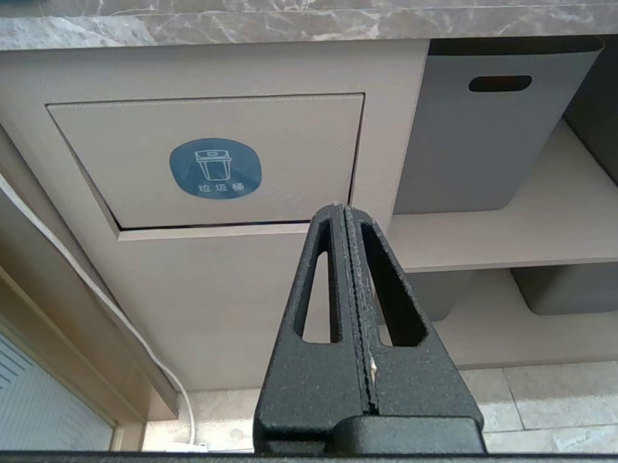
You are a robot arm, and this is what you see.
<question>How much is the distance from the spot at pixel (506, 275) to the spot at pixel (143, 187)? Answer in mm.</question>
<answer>986 mm.</answer>
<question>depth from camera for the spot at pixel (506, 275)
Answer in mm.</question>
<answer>1137 mm.</answer>
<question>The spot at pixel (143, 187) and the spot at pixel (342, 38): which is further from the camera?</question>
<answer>The spot at pixel (143, 187).</answer>
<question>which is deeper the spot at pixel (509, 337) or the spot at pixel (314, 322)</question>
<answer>The spot at pixel (509, 337).</answer>
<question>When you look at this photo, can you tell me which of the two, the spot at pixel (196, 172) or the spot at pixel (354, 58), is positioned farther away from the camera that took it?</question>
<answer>The spot at pixel (196, 172).</answer>
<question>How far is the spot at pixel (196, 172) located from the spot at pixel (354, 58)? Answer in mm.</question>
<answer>214 mm.</answer>
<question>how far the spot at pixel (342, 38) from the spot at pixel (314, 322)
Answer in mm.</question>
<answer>523 mm.</answer>
